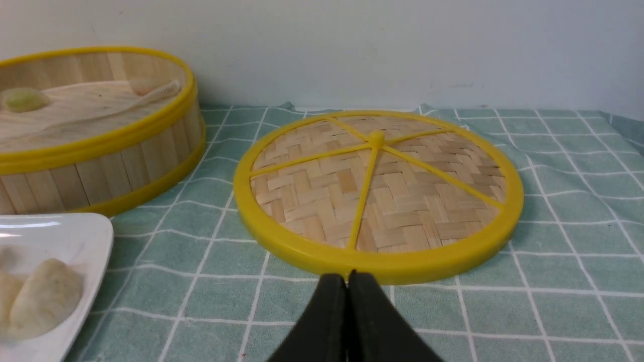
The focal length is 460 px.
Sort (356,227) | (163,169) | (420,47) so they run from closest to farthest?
1. (356,227)
2. (163,169)
3. (420,47)

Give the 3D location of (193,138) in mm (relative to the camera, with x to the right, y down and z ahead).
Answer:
(-140, -52, 465)

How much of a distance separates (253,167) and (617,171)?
1.170 ft

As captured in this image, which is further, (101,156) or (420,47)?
(420,47)

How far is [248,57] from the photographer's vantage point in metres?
0.560

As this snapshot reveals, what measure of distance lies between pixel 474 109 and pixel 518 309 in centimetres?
32.9

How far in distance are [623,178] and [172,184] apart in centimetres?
43.3

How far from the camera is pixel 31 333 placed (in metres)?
0.289

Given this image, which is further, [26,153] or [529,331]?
[26,153]

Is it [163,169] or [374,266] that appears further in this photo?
[163,169]

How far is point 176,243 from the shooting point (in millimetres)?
367

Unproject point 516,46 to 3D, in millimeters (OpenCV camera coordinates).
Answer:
(214, -166, 530)

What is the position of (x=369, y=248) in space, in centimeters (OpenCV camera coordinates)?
(2.7, 4.3, 33.0)

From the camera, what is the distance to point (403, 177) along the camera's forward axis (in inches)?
15.53

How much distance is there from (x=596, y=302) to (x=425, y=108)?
1.069 ft

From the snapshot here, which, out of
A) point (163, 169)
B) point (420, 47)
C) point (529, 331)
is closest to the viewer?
point (529, 331)

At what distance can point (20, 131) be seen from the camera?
46.0cm

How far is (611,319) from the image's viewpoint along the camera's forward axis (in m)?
0.299

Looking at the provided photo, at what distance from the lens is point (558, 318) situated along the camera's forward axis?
0.989ft

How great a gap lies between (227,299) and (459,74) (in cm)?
39.3

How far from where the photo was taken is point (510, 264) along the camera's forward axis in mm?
341

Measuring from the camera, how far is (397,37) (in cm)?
53.3

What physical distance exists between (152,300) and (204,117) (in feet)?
0.976
